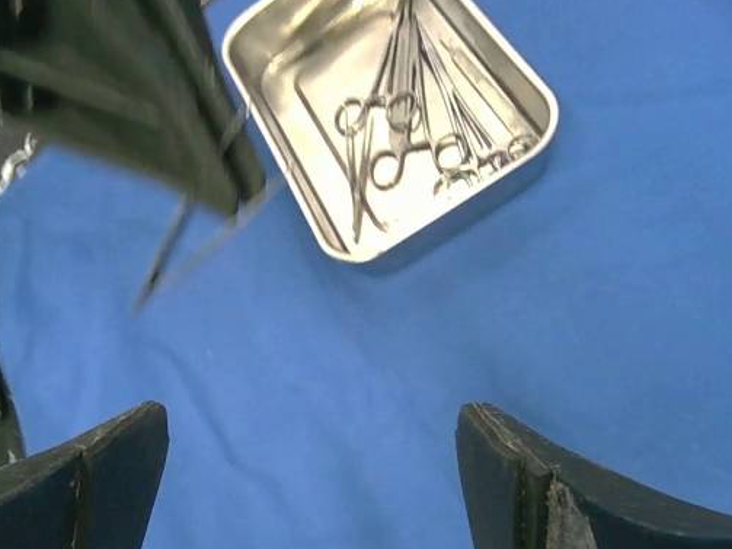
Prompt: How far must you still advance to be level with the tray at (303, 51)?
Response: around 0.386 m

Prompt: What's the remaining forward stroke to the cloth at (623, 306)?
Response: around 0.136 m

Prompt: Does the tray appear on the left or right relative to the tool tip?
Response: left

